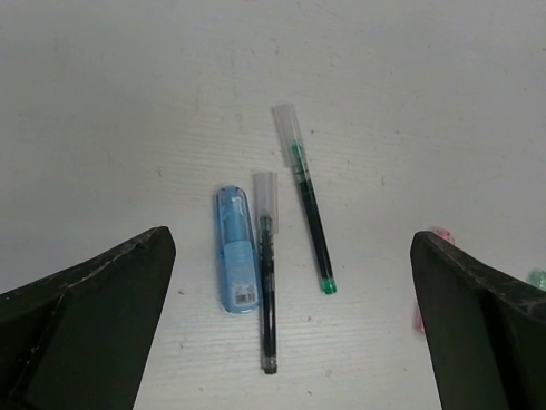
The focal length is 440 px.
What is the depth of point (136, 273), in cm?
12.0
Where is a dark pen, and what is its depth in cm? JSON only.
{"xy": [265, 181], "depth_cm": 31.0}
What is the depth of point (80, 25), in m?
0.273
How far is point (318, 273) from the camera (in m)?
0.323
